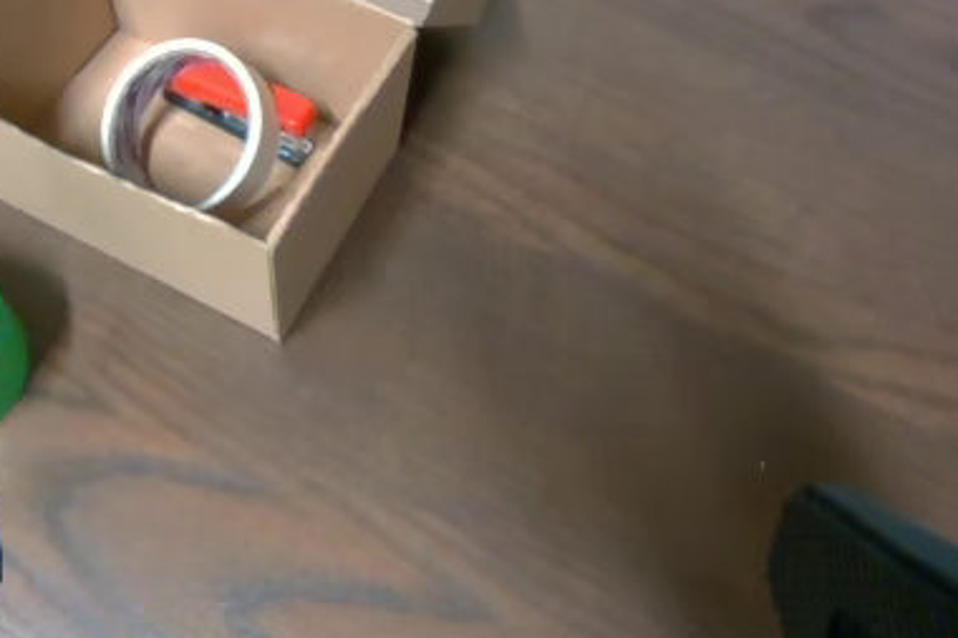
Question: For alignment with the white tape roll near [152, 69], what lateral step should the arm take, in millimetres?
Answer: That's 118 mm to the left.

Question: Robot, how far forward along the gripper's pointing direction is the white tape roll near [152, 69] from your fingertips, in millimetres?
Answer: About 344 mm.

